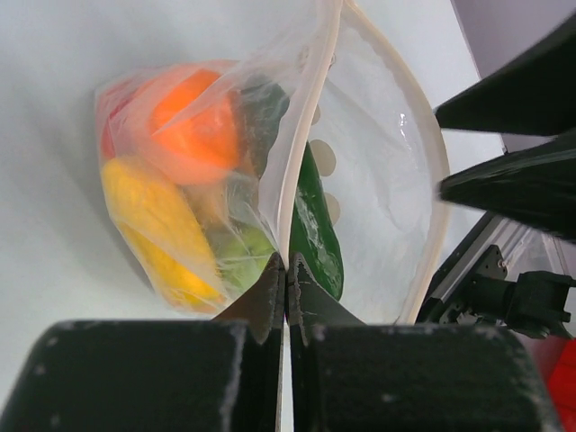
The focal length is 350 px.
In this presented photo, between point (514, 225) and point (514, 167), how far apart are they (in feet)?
2.03

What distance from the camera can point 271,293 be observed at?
99mm

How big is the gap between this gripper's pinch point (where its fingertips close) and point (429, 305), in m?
0.46

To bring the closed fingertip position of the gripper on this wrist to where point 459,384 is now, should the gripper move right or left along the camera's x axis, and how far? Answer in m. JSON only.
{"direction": "right", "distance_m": 0.017}

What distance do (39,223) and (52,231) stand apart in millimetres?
11

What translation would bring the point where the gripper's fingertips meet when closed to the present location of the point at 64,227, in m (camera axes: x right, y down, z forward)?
(-0.183, -0.011, 0.128)

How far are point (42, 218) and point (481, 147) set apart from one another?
663 millimetres

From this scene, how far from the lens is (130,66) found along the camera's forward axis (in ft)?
0.99

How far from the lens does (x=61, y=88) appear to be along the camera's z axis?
0.28 m

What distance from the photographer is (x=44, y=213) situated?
0.888 feet

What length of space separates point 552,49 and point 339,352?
21.7 cm

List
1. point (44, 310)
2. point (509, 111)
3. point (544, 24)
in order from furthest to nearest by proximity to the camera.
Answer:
point (544, 24) > point (44, 310) > point (509, 111)

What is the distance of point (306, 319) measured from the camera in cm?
8.1

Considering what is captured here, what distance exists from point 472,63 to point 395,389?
2.369 feet

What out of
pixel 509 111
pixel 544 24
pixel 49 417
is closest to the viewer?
pixel 49 417

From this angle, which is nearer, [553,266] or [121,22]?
[121,22]

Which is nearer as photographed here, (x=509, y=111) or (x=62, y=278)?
(x=509, y=111)

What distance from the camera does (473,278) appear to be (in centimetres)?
57.8

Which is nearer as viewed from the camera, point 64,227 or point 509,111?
point 509,111

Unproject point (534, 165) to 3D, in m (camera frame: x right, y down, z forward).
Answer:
(0.103, -0.023, 0.151)

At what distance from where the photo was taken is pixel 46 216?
0.891 feet

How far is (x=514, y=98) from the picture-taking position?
19.7 cm

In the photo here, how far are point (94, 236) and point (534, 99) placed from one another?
0.33 meters

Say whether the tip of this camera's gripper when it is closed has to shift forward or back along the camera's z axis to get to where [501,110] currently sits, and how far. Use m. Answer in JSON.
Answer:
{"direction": "forward", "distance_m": 0.054}

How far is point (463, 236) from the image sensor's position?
59.8 centimetres

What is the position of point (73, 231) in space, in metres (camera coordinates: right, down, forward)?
(-0.179, 0.011, 0.281)

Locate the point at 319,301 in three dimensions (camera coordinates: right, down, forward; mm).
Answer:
(7, 22, 93)
